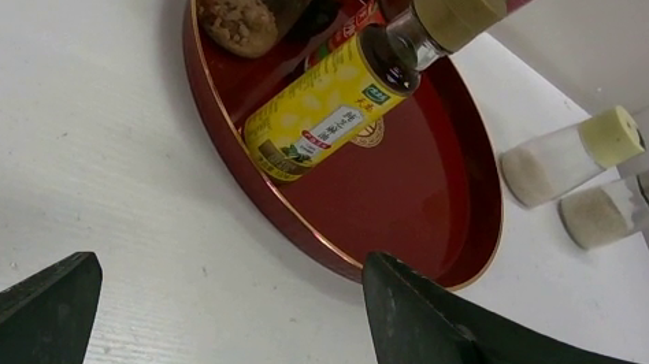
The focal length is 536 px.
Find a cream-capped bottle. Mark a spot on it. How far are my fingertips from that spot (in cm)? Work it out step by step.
Where the fingertips would meet: pixel (228, 264), depth ~ 14.9 cm
Cream-capped bottle: pixel (570, 154), depth ~ 47.4 cm
Forward = object depth - fingertip depth = 47.4 - 14.9 = 32.5 cm
Right of the fingertips ~ 29.6 cm
Down from the fingertips ~ -6.1 cm
Straight-line distance = sqrt(forward**2 + right**2 + down**2) = sqrt(32.5**2 + 29.6**2 + (-6.1)**2) = 44.4 cm
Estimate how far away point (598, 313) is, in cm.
52.3
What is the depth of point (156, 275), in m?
0.248
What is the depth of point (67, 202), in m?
0.236
